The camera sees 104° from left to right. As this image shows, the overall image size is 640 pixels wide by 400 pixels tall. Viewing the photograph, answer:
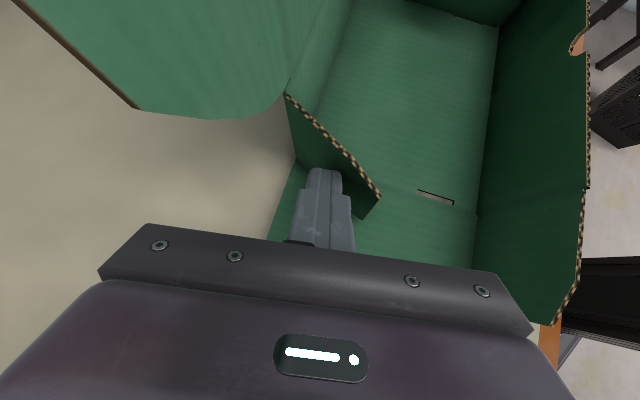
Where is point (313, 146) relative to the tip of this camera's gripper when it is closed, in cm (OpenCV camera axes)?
(-0.7, -2.3, -0.2)

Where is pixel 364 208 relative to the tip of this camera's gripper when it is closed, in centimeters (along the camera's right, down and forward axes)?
(2.8, 1.7, 0.7)

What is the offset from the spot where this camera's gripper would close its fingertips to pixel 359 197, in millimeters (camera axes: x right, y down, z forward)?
(23, 10, -1)

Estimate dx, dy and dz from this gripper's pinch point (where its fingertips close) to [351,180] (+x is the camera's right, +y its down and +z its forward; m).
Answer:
(0.017, -0.001, -0.011)

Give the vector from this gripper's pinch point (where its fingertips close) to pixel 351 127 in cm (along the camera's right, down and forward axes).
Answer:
(2.6, -5.5, 6.6)

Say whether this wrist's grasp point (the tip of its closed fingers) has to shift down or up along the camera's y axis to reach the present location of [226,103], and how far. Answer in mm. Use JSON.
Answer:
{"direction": "up", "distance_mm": 21}

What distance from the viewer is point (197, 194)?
0.680 ft

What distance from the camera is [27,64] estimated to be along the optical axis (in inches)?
8.92

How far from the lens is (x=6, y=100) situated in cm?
21.6

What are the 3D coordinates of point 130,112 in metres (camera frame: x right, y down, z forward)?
(-0.167, -0.077, 0.222)

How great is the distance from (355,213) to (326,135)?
0.257ft

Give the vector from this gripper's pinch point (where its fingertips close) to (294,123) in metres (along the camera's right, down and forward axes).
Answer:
(-0.019, -0.037, -0.005)

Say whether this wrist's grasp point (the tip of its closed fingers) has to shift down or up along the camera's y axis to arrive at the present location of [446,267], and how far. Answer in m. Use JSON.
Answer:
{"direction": "down", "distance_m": 0.032}

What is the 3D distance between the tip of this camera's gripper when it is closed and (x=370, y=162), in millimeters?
75

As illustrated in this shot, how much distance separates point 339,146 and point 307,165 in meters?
0.073

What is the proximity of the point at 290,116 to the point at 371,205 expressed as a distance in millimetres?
74

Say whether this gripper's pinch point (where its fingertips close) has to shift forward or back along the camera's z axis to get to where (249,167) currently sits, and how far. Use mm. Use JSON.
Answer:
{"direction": "forward", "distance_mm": 53}

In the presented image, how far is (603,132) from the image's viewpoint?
1167 mm

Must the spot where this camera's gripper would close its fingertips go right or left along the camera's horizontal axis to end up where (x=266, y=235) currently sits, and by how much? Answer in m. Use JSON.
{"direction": "left", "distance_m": 0.045}

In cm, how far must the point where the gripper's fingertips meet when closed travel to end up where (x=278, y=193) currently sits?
6.2
